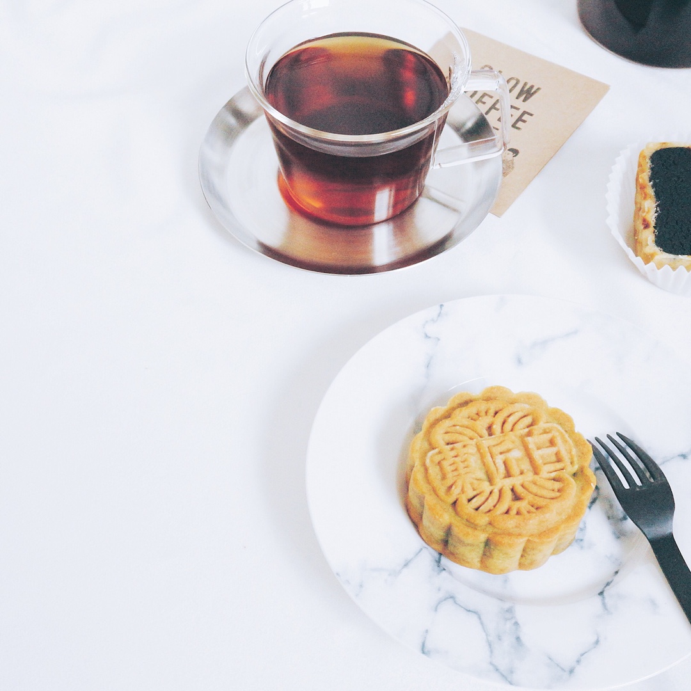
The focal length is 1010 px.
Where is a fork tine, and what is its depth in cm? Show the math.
Position in the image: (631, 460)
Endpoints: (610, 434), (648, 482)
Apparent size = √((648 - 610)² + (482 - 434)²) = 61 px
True size ≈ 2.3 cm
Distance = focal length × true size / apparent size = 1010 × 2.3 / 61 = 38.1 cm
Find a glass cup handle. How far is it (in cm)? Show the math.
Position in the image: (489, 142)
Endpoints: (464, 162), (501, 75)
Apparent size = √((501 - 464)² + (162 - 75)²) = 95 px
True size ≈ 4.2 cm
Distance = focal length × true size / apparent size = 1010 × 4.2 / 95 = 44.7 cm
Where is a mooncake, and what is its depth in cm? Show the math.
Position in the image: (498, 480)
Endpoints: (407, 480), (594, 480)
Apparent size = 594 - 407 = 187 px
True size ≈ 6.9 cm
Distance = focal length × true size / apparent size = 1010 × 6.9 / 187 = 37.3 cm
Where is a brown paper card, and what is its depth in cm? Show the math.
Position in the image: (530, 109)
Endpoints: (526, 52), (526, 187)
Apparent size = 187 - 52 = 135 px
True size ≈ 6.5 cm
Distance = focal length × true size / apparent size = 1010 × 6.5 / 135 = 48.6 cm
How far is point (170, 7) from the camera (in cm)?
54.4
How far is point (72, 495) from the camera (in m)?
0.40
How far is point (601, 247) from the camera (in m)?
0.45
